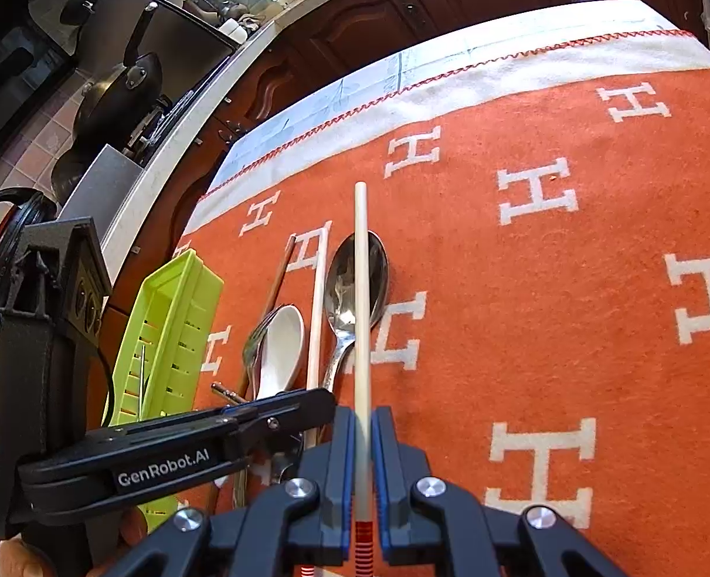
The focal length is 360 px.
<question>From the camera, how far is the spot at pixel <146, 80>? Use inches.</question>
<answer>23.9 inches</answer>
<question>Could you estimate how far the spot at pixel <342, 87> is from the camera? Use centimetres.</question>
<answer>43.0 centimetres</answer>
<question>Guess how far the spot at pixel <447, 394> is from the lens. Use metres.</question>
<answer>0.158 metres</answer>
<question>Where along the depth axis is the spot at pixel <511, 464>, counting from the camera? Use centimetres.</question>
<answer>12.5 centimetres</answer>
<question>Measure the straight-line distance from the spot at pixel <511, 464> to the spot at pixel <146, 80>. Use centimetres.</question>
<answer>90.3 centimetres</answer>
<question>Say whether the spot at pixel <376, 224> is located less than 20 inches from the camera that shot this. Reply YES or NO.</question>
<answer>YES</answer>
